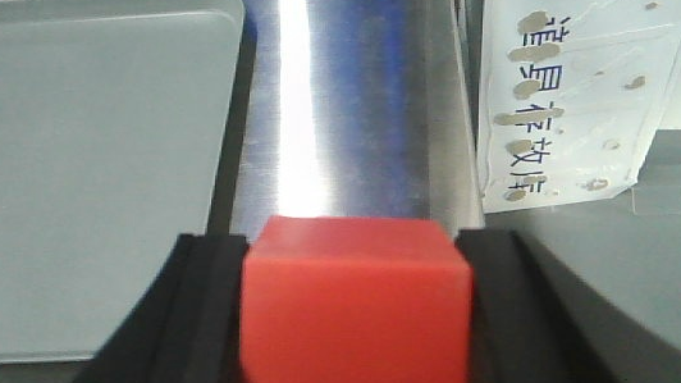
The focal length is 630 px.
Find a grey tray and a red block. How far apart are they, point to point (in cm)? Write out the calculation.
Grey tray: pixel (85, 101), depth ≈ 38.5 cm
Red block: pixel (355, 323), depth ≈ 9.1 cm
Gap in the image plane ≈ 16.4 cm
Depth gap = 38.5 − 9.1 = 29.4 cm
Total distance = √(gap in the image plane² + depth gap²) = √(16.4² + 29.4²) = 33.7 cm
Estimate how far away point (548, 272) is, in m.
0.096
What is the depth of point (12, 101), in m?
0.394
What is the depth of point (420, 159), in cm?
33.8
